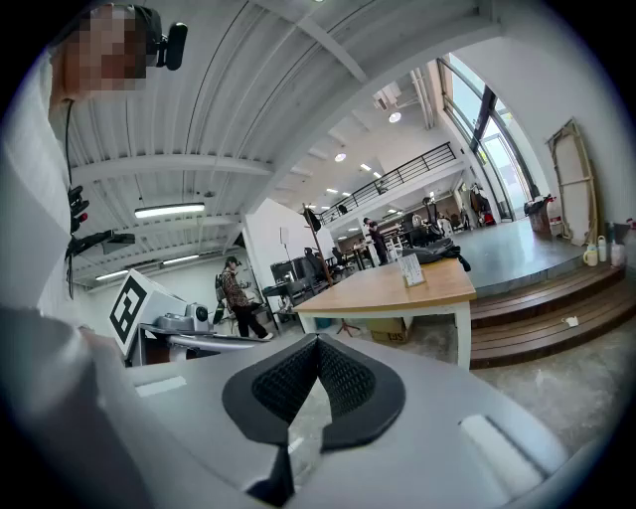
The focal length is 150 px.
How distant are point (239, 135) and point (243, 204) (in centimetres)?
184.5

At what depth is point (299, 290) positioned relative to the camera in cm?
228.5

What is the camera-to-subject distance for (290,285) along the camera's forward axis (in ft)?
7.07

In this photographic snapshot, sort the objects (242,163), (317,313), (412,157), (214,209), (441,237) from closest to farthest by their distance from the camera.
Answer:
1. (317,313)
2. (242,163)
3. (441,237)
4. (214,209)
5. (412,157)

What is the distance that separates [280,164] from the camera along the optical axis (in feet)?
7.08

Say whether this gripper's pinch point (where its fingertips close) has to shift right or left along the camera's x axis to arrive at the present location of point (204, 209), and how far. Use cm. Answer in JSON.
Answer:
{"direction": "left", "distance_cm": 197.3}

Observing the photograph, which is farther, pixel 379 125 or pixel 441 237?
pixel 379 125

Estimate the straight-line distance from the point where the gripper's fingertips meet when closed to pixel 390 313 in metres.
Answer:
0.56

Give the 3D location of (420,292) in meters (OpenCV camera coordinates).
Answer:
(0.412, 0.138, 0.532)

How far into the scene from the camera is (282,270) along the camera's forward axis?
3.52 m

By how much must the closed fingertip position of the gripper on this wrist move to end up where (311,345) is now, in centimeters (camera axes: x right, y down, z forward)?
(0.2, 0.6, -1.2)

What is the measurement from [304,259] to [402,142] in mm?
6201

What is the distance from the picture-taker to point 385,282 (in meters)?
0.86

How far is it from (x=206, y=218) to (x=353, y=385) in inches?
159.76

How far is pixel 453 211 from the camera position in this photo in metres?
4.92

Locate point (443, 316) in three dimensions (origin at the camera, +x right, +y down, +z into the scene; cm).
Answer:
(131.8, 61.3, 126.1)

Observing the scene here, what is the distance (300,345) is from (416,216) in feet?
8.25

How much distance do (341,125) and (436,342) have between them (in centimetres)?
574.1

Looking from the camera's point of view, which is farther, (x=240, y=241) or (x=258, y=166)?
(x=240, y=241)

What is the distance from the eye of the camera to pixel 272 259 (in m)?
3.61

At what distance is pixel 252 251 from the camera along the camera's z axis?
3.36 metres

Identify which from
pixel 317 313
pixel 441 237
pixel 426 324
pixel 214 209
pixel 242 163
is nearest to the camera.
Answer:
pixel 317 313

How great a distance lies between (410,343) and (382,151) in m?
6.97

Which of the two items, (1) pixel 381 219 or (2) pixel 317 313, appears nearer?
(2) pixel 317 313

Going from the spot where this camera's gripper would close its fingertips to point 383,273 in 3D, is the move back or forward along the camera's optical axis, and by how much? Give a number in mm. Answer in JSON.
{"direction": "forward", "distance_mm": 1015}

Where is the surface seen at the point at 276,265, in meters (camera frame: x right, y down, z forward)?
(-1.028, 0.180, 3.586)

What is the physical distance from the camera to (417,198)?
17.961 ft
